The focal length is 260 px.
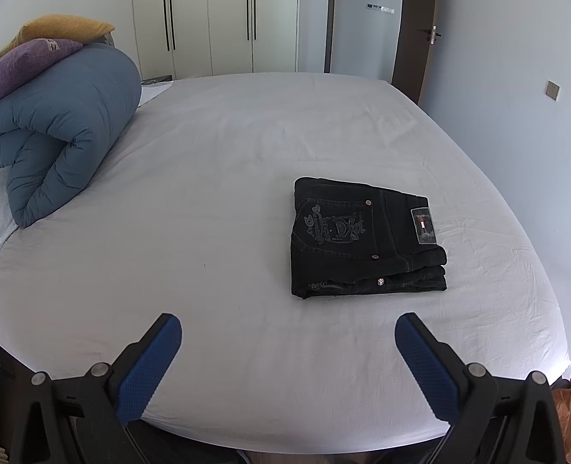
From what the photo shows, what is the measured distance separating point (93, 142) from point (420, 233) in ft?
2.948

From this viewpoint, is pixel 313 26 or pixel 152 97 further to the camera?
pixel 313 26

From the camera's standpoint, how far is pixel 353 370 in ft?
0.966

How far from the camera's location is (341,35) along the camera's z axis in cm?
239.4

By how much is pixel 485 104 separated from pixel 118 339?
1.986 meters

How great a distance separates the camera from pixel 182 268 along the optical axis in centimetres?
41.7

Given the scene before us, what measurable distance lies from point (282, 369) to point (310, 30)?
277.4 cm

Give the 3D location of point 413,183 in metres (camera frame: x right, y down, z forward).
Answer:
(0.308, -0.116, 0.561)

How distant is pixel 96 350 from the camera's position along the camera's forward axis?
0.970 feet

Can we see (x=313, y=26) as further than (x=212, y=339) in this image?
Yes

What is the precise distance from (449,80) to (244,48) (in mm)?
1842

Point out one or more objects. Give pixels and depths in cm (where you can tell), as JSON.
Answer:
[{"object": "pants", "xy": [365, 237], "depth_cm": 42.8}, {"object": "rolled blue duvet", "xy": [54, 136]}, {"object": "purple pillow", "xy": [16, 72]}, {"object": "white bed", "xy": [211, 182], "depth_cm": 58.3}]

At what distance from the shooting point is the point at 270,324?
34.7cm

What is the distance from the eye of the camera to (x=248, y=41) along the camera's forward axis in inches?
76.76

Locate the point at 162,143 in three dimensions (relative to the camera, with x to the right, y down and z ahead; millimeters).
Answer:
(-406, -294, 752)

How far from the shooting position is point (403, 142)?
717 mm

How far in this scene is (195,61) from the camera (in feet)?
6.956

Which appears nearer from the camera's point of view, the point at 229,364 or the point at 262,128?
the point at 229,364
